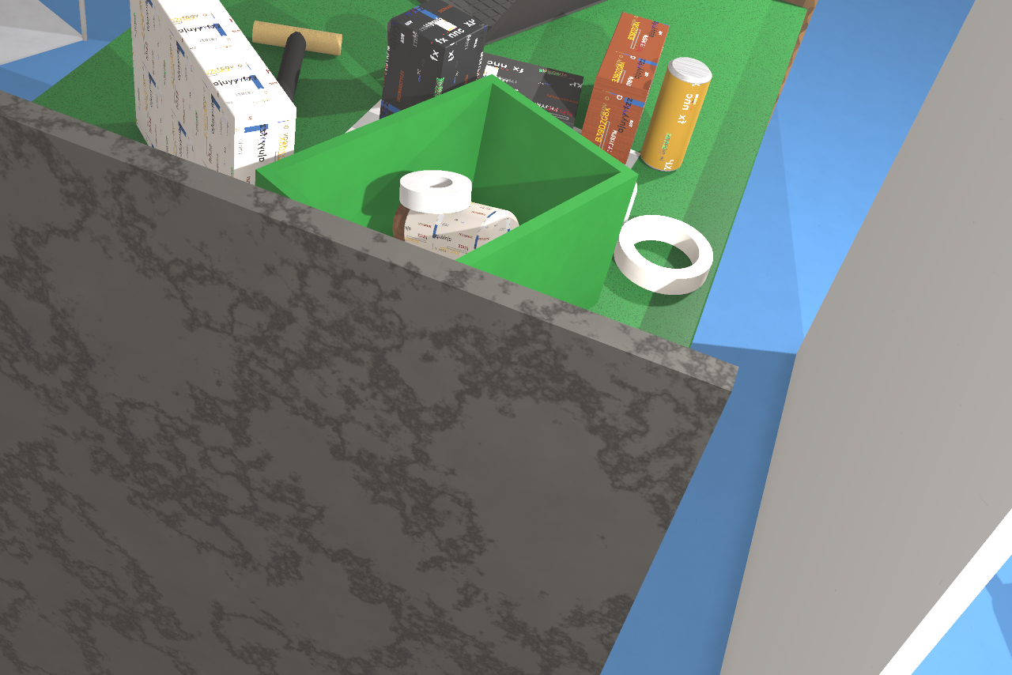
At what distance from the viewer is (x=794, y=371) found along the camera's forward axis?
219.9 centimetres

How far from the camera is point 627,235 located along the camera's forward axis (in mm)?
1276

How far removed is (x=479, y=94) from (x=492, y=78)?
25 millimetres

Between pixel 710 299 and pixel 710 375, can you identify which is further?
pixel 710 299

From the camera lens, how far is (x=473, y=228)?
1.065 m

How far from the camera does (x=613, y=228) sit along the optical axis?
1.138 m

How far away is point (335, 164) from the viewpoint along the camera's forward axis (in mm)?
1064

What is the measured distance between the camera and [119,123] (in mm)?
1295

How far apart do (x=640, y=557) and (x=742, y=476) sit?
4.472ft

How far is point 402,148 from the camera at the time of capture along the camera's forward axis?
1127 millimetres

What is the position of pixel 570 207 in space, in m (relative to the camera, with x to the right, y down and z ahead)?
(0.059, -0.119, 1.048)

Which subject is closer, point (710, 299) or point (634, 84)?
point (634, 84)

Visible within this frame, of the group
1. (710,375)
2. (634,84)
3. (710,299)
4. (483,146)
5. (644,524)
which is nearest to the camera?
(710,375)

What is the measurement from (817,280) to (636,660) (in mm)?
1058

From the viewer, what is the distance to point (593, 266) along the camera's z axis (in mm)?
1157

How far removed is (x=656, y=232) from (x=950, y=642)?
3.183 ft

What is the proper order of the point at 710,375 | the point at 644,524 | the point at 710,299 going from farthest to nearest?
the point at 710,299 → the point at 644,524 → the point at 710,375

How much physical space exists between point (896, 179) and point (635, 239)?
2.400 ft

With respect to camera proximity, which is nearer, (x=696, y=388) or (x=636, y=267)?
(x=696, y=388)

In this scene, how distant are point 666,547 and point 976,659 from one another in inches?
20.38

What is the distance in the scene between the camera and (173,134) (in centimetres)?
117.4

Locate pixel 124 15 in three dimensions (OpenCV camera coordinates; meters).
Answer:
(-0.896, -0.756, 2.698)

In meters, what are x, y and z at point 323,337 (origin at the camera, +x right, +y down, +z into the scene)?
(-0.106, 0.000, 0.667)
